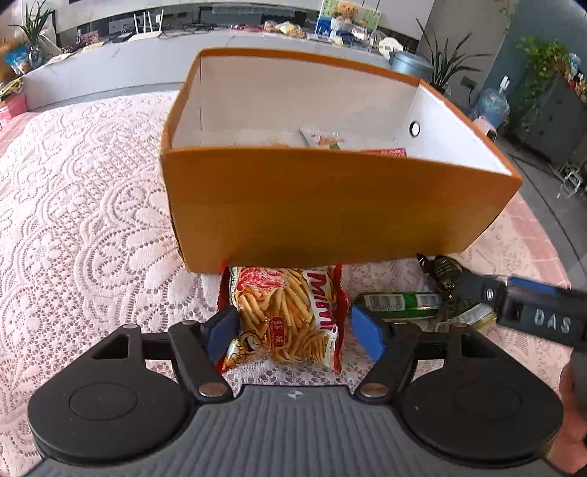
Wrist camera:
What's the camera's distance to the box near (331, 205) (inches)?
6.6
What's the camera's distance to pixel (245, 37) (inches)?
46.1
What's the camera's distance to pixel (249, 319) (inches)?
5.7
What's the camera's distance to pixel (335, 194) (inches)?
6.3
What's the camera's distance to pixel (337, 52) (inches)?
50.8
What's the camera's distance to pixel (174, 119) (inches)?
5.6
